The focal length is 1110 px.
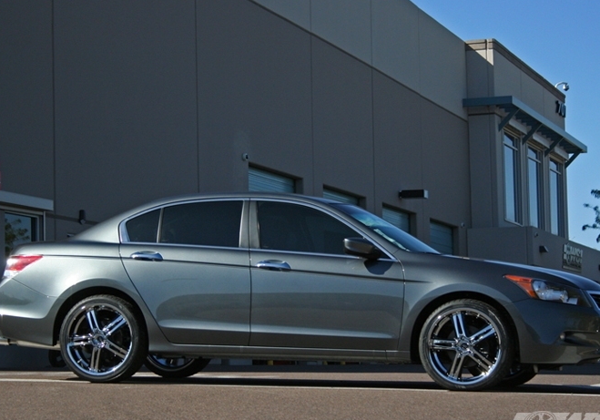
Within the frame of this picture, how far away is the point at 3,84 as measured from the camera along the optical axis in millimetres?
17704

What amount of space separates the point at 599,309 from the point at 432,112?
28.0m

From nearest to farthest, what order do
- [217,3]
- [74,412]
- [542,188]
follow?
[74,412], [217,3], [542,188]

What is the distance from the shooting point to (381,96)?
3217 centimetres

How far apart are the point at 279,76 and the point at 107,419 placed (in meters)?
20.8

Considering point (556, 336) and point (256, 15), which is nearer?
point (556, 336)

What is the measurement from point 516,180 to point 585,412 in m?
35.9

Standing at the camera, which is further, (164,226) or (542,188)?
(542,188)

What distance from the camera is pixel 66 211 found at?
1885cm

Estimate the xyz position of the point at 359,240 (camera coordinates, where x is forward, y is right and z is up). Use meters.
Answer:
(8.39, 0.45, -0.23)

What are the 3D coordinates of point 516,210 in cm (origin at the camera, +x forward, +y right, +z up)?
(4165, 814, -3)

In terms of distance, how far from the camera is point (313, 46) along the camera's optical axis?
28.3 metres

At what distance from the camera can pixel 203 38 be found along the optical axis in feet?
77.0

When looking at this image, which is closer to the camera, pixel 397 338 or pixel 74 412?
pixel 74 412

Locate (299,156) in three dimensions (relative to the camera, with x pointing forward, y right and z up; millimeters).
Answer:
(26798, -22, 1295)

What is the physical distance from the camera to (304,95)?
2748 cm

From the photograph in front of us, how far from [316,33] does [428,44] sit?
8.72m

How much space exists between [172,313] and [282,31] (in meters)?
18.8

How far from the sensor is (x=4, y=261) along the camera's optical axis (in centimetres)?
1749

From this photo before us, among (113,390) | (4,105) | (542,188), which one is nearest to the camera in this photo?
(113,390)

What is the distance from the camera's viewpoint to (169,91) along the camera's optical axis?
72.4 ft

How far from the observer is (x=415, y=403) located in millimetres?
6942

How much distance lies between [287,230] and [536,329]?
2103 millimetres
